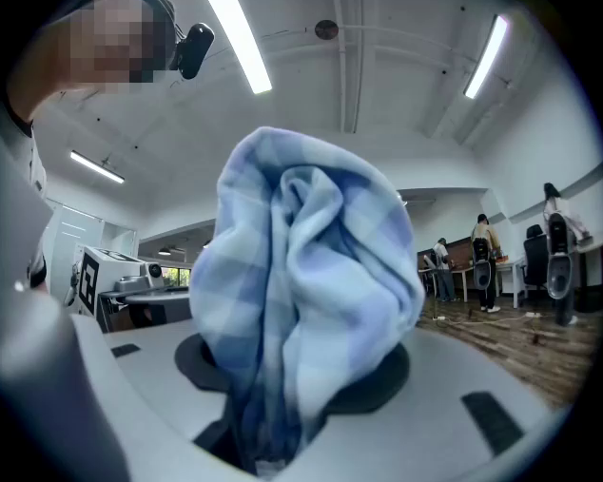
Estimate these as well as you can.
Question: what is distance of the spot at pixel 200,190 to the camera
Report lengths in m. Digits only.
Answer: 2.23

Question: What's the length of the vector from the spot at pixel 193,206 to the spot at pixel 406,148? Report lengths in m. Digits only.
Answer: 3.76

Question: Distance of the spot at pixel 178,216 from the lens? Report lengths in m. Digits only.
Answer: 2.22

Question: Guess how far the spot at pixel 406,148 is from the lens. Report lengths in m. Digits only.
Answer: 1.78

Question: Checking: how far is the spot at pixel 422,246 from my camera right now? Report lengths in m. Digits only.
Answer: 3.92

